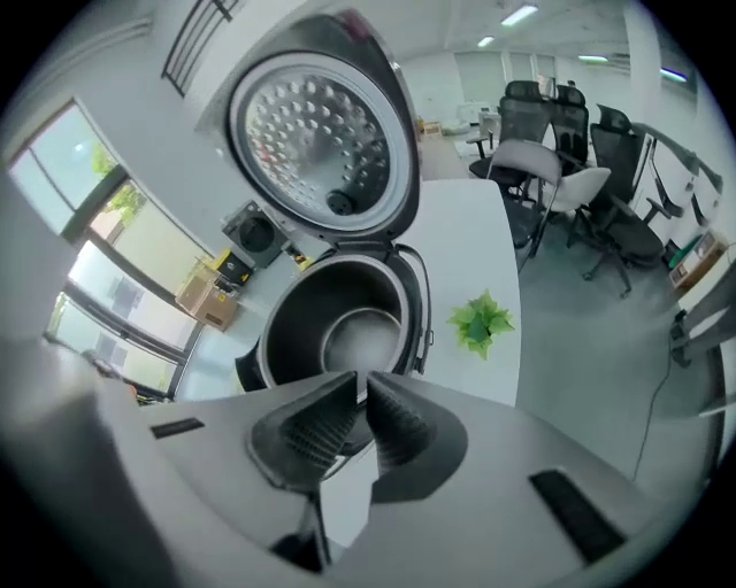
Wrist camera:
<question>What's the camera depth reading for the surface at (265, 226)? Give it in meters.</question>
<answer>2.23</answer>
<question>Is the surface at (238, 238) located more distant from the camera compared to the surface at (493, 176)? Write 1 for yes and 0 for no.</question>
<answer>1</answer>
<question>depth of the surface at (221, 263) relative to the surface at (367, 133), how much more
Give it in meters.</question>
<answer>1.99</answer>
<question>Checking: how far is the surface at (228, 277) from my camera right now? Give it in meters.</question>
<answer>2.27</answer>
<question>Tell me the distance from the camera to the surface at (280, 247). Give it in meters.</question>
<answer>2.53</answer>
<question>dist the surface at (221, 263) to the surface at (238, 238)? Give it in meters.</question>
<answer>0.53</answer>
